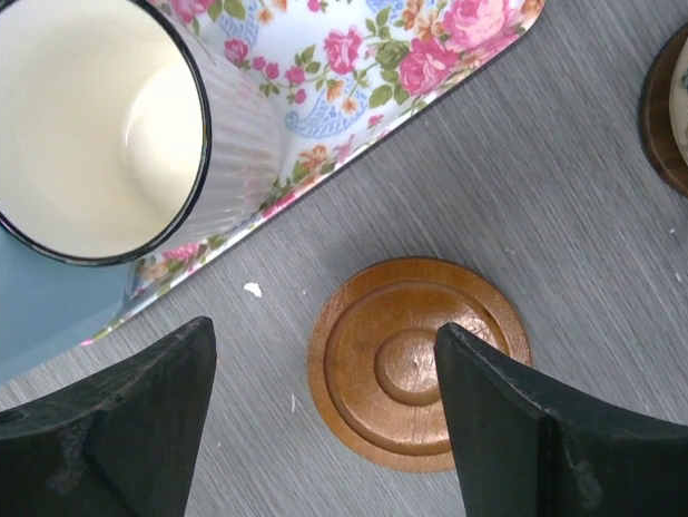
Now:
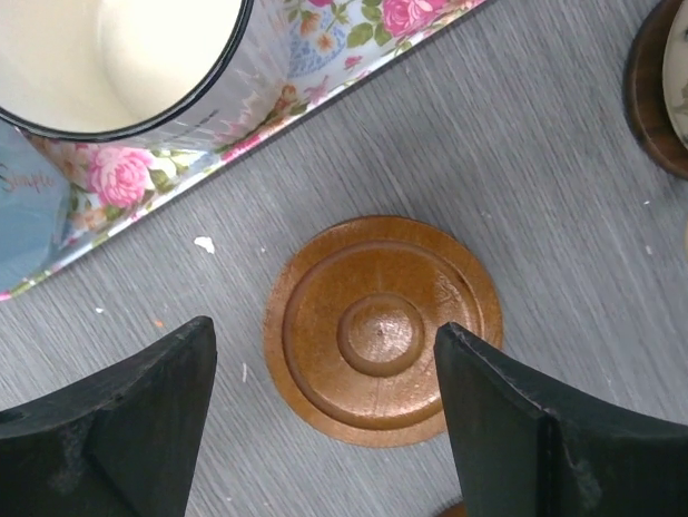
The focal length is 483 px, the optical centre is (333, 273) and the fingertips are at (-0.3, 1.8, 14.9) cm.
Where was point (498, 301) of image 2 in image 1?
[525, 332]
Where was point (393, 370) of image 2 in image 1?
[428, 399]
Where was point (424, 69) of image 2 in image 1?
[442, 121]
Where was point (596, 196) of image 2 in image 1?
[618, 227]
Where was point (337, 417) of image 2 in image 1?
[379, 444]
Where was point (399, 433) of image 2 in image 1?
[437, 459]
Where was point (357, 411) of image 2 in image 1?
[397, 438]
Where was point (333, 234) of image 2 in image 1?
[366, 276]
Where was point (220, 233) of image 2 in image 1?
[266, 279]
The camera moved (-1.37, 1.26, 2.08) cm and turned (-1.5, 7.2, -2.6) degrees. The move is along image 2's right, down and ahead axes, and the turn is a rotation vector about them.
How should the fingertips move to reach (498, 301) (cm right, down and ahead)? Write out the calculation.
In image 1: (525, 332)
Lens distortion: small
With the camera's turn undone = (525, 332) rotated by (1.5, -7.2, 2.6) degrees = (455, 324)
Disparity in x = 455 − 498 = -43 px
Pixels from centre = 455 − 333 = 122 px
Depth = (focal length × move right − pixels from centre × move ahead) ÷ disparity = (483 × (-1.37) − 122 × 2.08) ÷ (-43) = (-661.71 − 253.76) ÷ (-43) = -915.47 ÷ (-43) = 21.3 cm
Right of the camera = (x − centre x) × depth ÷ focal length = (498 − 333) × 21.3 ÷ 483 = 7.3 cm
Down from the camera = (y − centre y) × depth ÷ focal length = (301 − 273) × 21.3 ÷ 483 = 1.2 cm
Offset = (right, down, depth) − fingertips = (7.3, 1.2, 21.3) − (-0.3, 1.8, 14.9) = (7.6, -0.6, 6.4) cm
Would closing now pinch that exact spot? no
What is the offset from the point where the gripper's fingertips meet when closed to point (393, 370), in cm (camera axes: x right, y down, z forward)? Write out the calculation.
In image 1: (428, 399)
Lens distortion: small
With the camera's turn undone = (428, 399) rotated by (1.5, -7.2, 2.6) degrees = (360, 386)
Disparity in x = 360 − 393 = -33 px
Pixels from centre = 360 − 333 = 27 px
Depth = (focal length × move right − pixels from centre × move ahead) ÷ disparity = (483 × (-1.37) − 27 × 2.08) ÷ (-33) = (-661.71 − 56.16) ÷ (-33) = -717.87 ÷ (-33) = 21.8 cm
Right of the camera = (x − centre x) × depth ÷ focal length = (393 − 333) × 21.8 ÷ 483 = 2.7 cm
Down from the camera = (y − centre y) × depth ÷ focal length = (370 − 273) × 21.8 ÷ 483 = 4.4 cm
Offset = (right, down, depth) − fingertips = (2.7, 4.4, 21.8) − (-0.3, 1.8, 14.9) = (3.0, 2.6, 6.9) cm
Would closing now pinch that exact spot? no
